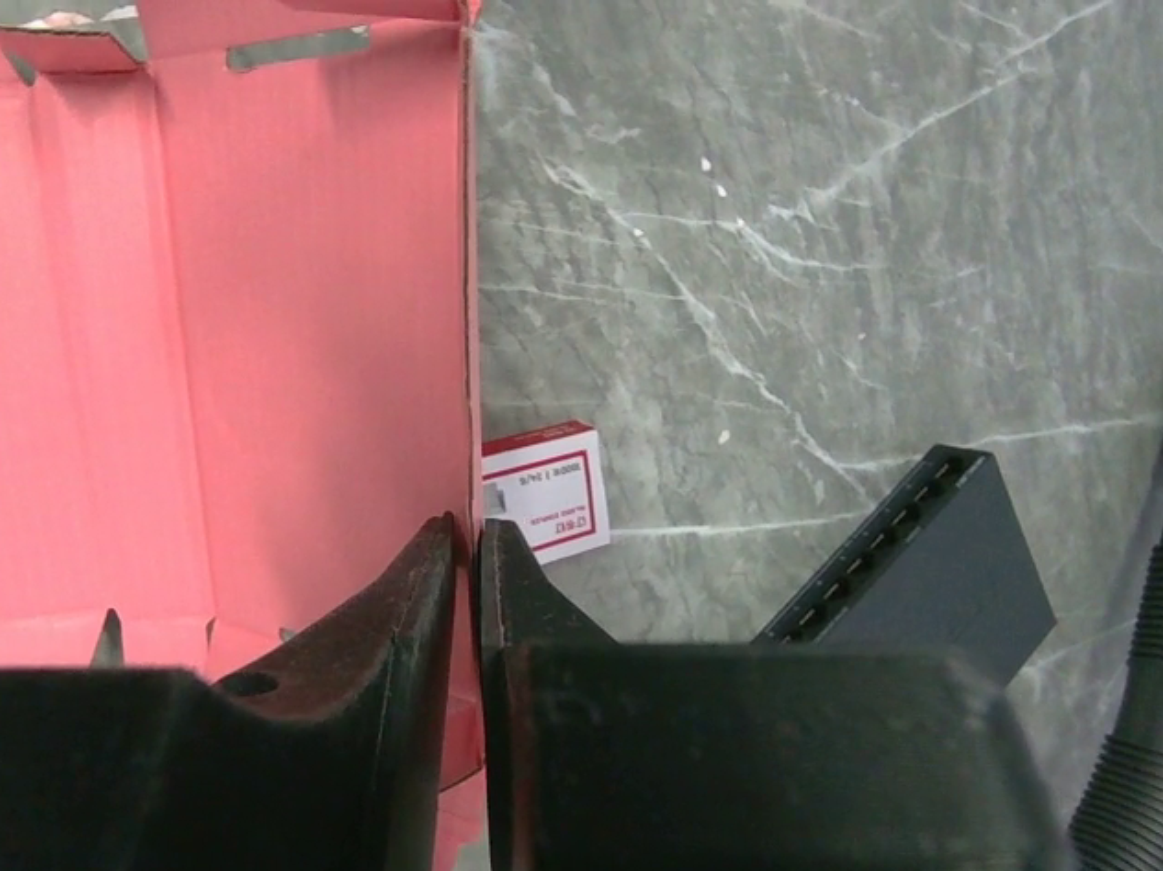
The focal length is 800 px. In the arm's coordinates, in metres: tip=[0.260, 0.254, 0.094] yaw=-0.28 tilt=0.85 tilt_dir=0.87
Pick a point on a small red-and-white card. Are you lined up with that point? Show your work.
Small red-and-white card: at (542, 487)
Going straight down, the gripper lands at: (358, 473)
Offset right in the image ≈ 0.054 m
Offset up in the image ≈ -0.005 m
Image right, in the arm's axes = (cos(yaw), sin(yaw)) = (cos(-0.28), sin(-0.28)) = (0.961, -0.276)
Image up, in the arm's axes = (-sin(yaw), cos(yaw)) = (0.276, 0.961)
Move = offset right × image right + offset up × image up = 0.054 × (0.961, -0.276) + (-0.005) × (0.276, 0.961) = (0.051, -0.020) m
New position = tip + move = (0.260, 0.254) + (0.051, -0.020) = (0.311, 0.234) m
Distance to move = √(0.051² + (-0.020)²) = 0.055 m
Lined up (within 0.02 m)? 0.055 ≥ 0.02, so no
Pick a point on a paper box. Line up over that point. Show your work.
Paper box: at (94, 298)
Going straight down, the gripper lands at: (358, 473)
Offset right in the image ≈ -0.063 m
Offset up in the image ≈ 0.046 m
Image right, in the arm's axes = (cos(yaw), sin(yaw)) = (cos(-0.28), sin(-0.28)) = (0.961, -0.276)
Image up, in the arm's axes = (-sin(yaw), cos(yaw)) = (0.276, 0.961)
Move = offset right × image right + offset up × image up = -0.063 × (0.961, -0.276) + 0.046 × (0.276, 0.961) = (-0.048, 0.062) m
New position = tip + move = (0.260, 0.254) + (-0.048, 0.062) = (0.212, 0.316) m
Distance to move = √((-0.048)² + 0.062²) = 0.078 m
Lined up to begin with (within 0.02 m)? 0.078 ≥ 0.02, so no
